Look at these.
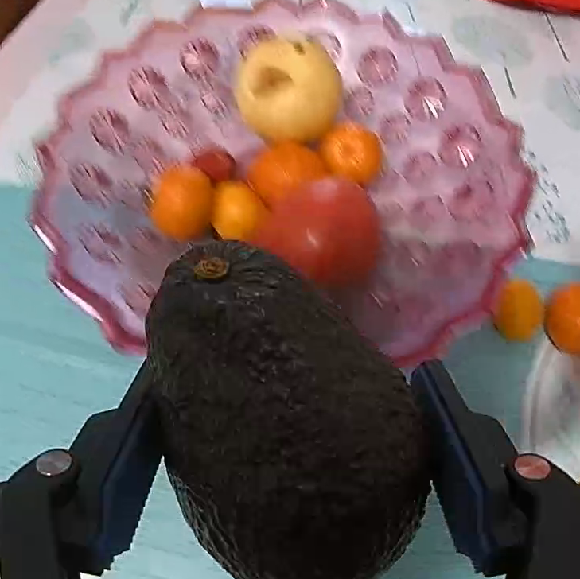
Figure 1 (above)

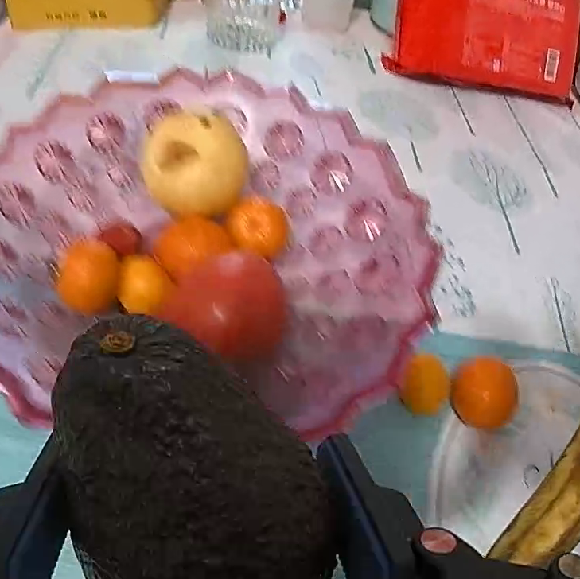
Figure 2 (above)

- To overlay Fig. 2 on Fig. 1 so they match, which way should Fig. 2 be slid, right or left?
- right
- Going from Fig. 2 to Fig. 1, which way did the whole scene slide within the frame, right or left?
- right
